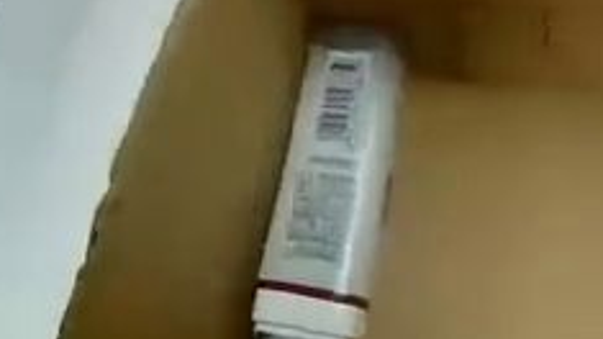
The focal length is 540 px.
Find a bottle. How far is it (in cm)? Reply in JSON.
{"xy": [339, 150], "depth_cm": 14.2}
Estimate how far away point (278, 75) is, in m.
0.141
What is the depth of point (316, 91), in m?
0.152
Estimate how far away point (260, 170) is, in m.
0.137
